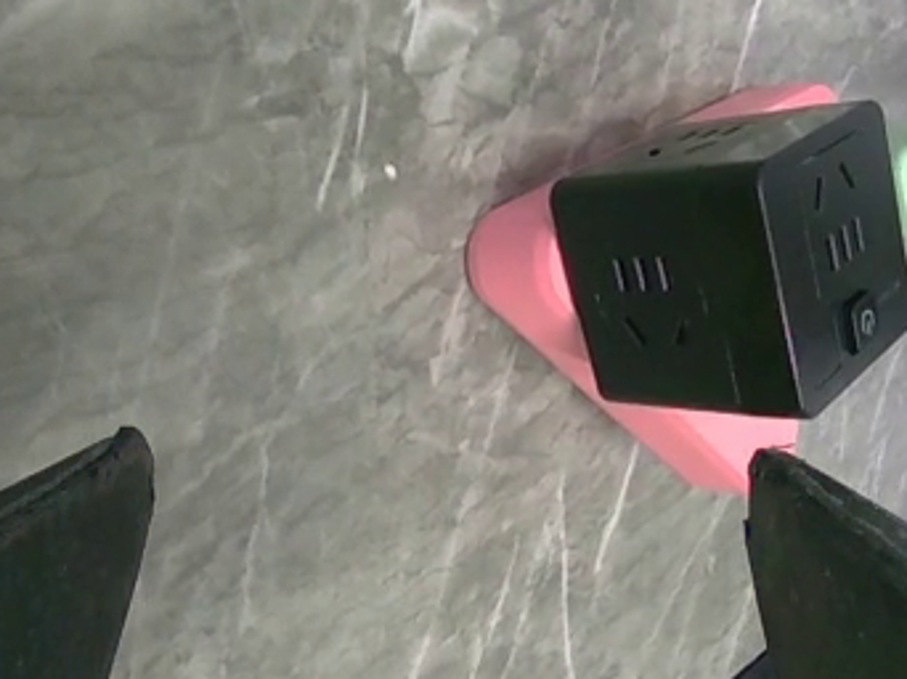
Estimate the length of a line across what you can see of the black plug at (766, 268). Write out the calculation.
Physical size ≈ 8.0 cm
Endpoints: (573, 298), (903, 247)
Size in the image = √((903 - 573)² + (298 - 247)²) = 334 px
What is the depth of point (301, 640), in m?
0.265
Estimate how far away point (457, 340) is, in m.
0.281
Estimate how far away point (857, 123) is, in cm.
23.7
